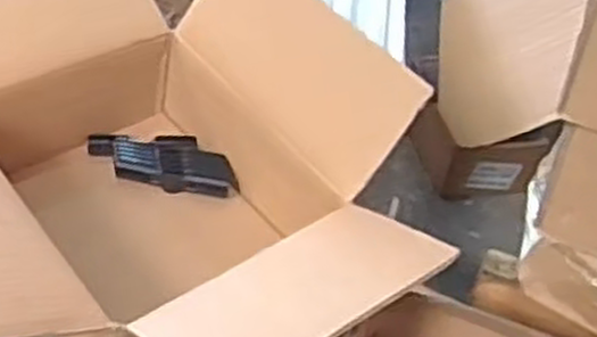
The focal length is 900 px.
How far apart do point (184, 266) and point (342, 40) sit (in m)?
0.30

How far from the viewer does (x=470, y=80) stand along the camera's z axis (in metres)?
1.34

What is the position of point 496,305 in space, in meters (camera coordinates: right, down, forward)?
(0.210, 0.147, 0.989)

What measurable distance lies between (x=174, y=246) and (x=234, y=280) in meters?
0.21

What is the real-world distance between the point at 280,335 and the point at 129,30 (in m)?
0.45

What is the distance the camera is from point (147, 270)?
946 millimetres

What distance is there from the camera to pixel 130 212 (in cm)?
97.7

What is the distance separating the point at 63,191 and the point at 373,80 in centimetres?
37.3

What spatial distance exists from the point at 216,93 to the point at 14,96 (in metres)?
0.22

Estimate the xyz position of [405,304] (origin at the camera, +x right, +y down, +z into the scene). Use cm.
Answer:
(11.7, 15.1, 101.3)

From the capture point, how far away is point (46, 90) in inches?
37.13

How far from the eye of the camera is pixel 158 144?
1.03 meters

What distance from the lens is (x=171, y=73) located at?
41.32 inches

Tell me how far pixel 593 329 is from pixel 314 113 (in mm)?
352

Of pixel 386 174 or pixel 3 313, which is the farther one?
pixel 386 174

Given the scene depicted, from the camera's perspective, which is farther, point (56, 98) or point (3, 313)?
point (56, 98)

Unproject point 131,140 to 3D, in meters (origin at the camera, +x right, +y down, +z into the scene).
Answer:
(-0.195, -0.033, 1.031)

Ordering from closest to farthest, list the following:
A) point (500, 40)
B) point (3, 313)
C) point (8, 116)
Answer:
point (3, 313)
point (8, 116)
point (500, 40)

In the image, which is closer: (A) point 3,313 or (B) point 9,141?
(A) point 3,313

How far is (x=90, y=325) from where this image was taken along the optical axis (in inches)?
28.61

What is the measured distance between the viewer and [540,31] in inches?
47.58

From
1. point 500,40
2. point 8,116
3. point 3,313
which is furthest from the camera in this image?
point 500,40

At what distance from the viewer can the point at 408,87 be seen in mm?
843
